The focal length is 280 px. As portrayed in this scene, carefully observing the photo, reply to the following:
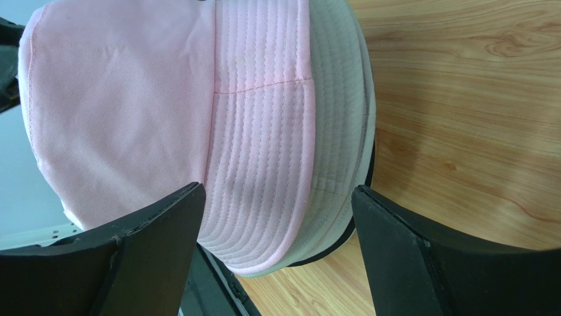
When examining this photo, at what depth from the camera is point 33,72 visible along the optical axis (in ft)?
0.482

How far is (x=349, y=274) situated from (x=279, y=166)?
191 millimetres

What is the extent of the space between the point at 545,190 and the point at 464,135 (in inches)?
2.46

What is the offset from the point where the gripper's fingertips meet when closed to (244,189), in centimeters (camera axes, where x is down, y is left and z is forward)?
(0.1, 1.7, 0.6)

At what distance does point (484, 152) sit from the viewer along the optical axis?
212mm

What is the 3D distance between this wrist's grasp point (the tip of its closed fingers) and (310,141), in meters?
0.032

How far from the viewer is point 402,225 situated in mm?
89

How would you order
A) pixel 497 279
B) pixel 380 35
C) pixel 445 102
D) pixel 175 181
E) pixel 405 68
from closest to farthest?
pixel 497 279 → pixel 175 181 → pixel 445 102 → pixel 405 68 → pixel 380 35

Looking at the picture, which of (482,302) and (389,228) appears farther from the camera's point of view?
(389,228)

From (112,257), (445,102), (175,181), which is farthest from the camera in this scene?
(445,102)

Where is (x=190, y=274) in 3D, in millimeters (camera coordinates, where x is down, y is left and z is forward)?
(227, 168, 545)

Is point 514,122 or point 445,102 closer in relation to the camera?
point 514,122

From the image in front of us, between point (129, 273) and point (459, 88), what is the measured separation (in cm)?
26.5

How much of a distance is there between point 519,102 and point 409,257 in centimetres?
19.3

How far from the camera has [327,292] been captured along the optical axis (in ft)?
0.977

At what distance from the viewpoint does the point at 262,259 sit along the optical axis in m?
0.168

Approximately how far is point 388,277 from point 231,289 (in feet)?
1.314

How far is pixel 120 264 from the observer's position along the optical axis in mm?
74

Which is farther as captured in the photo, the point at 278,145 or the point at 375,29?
the point at 375,29

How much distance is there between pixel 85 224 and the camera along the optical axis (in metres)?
0.166

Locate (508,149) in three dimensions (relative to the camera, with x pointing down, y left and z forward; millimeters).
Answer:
(-5, -167, 201)

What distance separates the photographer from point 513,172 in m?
0.196

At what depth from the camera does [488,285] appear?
53 millimetres

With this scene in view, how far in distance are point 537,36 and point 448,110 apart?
73mm

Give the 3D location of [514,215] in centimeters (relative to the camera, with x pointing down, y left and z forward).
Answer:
(4.0, -16.3, 19.2)

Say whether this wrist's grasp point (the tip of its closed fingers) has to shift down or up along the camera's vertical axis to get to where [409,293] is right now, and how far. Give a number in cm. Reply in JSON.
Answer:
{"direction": "down", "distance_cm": 2.4}

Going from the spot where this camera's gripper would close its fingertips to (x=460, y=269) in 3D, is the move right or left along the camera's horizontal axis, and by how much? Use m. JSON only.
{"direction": "right", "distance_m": 0.040}
